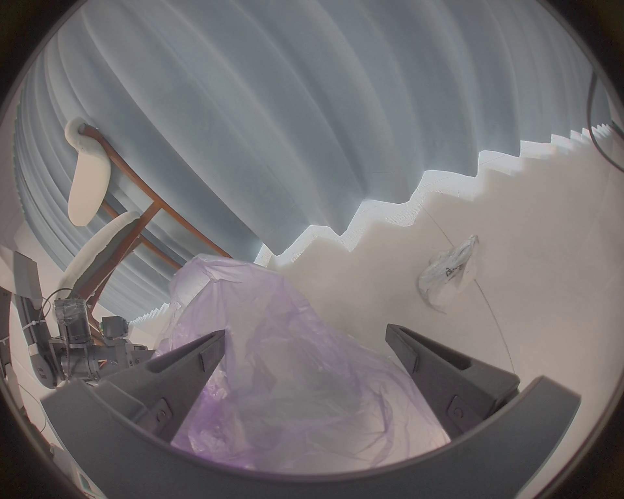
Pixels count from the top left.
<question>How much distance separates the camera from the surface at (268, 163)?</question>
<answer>39.2 cm</answer>
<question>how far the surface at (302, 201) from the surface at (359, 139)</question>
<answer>21.1 cm</answer>
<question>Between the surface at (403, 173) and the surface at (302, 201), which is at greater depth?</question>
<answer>the surface at (302, 201)</answer>
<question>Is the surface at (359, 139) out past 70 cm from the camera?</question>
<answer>no</answer>
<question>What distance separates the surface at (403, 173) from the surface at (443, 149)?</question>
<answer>14.8 cm</answer>
